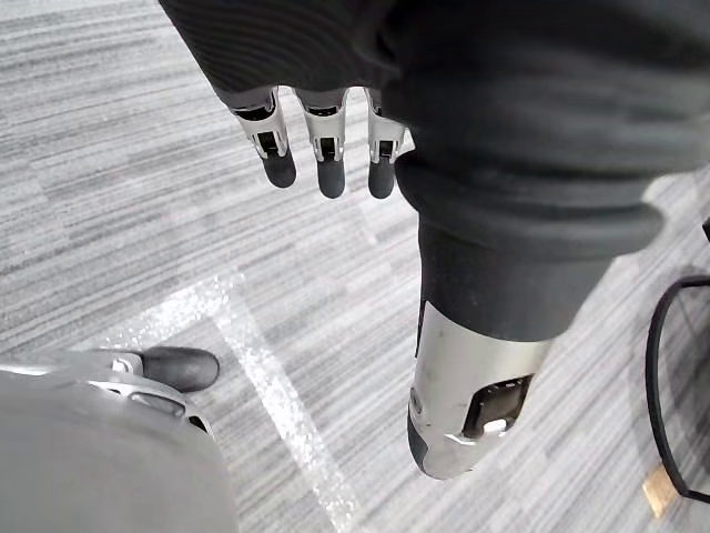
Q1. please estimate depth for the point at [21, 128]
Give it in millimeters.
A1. 496 mm

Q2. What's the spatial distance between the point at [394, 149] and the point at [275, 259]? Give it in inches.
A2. 18.8 in

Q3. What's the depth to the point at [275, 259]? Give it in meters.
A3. 0.606 m

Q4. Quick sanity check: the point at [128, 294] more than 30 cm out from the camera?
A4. yes

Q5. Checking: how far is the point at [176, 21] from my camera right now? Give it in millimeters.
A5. 76 mm

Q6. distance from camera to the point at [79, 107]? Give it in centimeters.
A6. 52.8 cm

